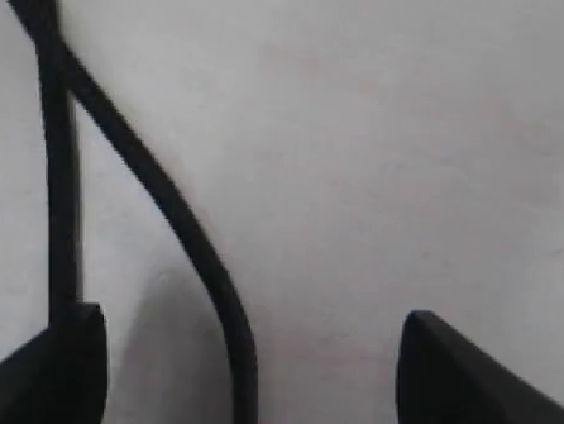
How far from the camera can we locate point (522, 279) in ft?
0.533

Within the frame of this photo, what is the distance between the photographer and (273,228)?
0.518ft

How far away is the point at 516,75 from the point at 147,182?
10.0cm

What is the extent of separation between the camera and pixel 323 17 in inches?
6.47

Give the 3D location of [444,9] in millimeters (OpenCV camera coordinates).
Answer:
(43, -53, 168)

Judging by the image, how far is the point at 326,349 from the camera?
156 mm

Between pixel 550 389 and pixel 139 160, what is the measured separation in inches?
4.58

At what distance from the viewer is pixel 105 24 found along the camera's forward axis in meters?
0.159

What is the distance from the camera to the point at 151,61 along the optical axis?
6.26 inches

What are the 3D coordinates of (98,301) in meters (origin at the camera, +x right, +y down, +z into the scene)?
(-0.046, 0.022, 0.152)

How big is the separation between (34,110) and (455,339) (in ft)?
0.372

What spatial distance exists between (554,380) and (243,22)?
119 millimetres

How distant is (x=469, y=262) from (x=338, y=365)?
4.2 centimetres

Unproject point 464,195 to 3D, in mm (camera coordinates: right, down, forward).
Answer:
(46, -4, 163)

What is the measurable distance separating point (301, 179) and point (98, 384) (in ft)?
0.239

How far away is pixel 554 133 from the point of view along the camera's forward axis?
16.7cm

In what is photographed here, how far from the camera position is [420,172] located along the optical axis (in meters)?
0.163

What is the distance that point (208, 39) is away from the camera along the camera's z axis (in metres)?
0.161
